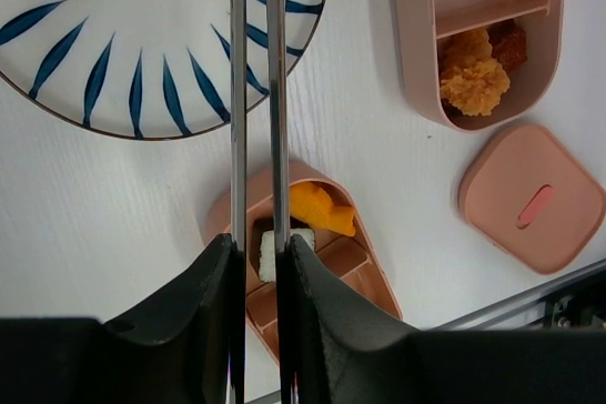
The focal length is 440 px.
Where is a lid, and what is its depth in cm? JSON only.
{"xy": [528, 194], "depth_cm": 39.0}
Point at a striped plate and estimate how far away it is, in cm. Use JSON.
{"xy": [103, 24], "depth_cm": 23.3}
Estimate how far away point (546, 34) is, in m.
0.296
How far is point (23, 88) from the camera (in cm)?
22.8
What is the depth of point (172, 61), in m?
0.251
